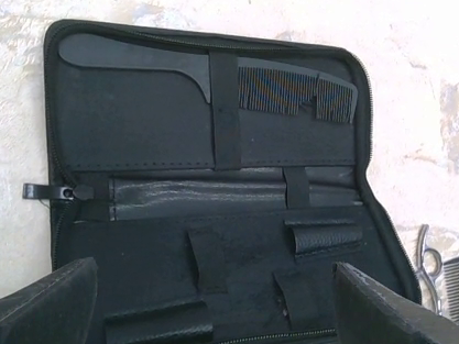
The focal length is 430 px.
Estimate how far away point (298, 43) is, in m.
0.303
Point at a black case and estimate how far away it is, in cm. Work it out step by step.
Location: (215, 211)
Edge pixels: (50, 218), (370, 141)
Span in pixels = √((370 - 50)² + (218 - 141)²) = 329 px
Actual span ≈ 22.5 cm
Depth = focal length × actual span / span in pixels = 430 × 22.5 / 329 = 29.4 cm
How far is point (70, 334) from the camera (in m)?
0.122
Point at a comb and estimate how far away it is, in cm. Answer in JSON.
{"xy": [457, 268], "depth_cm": 35.7}
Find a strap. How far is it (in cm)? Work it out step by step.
Location: (222, 63)
Edge pixels: (222, 51), (228, 170)
Span in pixels = √((228 - 222)² + (170 - 51)²) = 119 px
Actual span ≈ 7.7 cm
Depth = focal length × actual span / span in pixels = 430 × 7.7 / 119 = 27.8 cm
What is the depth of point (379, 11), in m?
0.349
